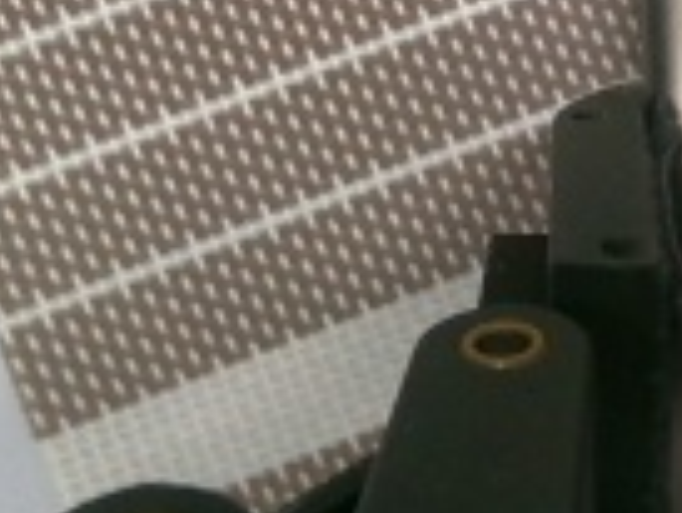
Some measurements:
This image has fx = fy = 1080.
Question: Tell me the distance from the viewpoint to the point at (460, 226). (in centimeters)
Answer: 11.1 centimeters or so.

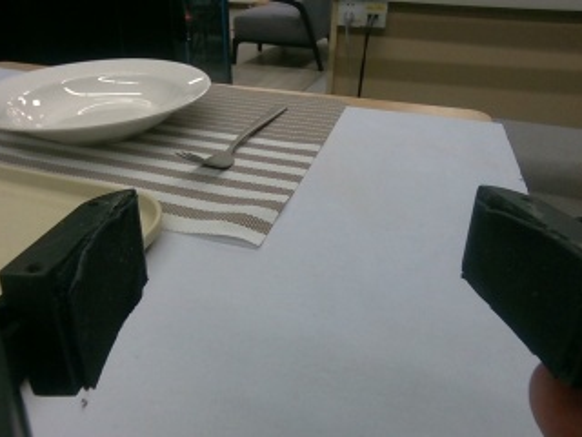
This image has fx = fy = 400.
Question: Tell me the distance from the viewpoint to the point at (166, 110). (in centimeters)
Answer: 31.9 centimeters or so.

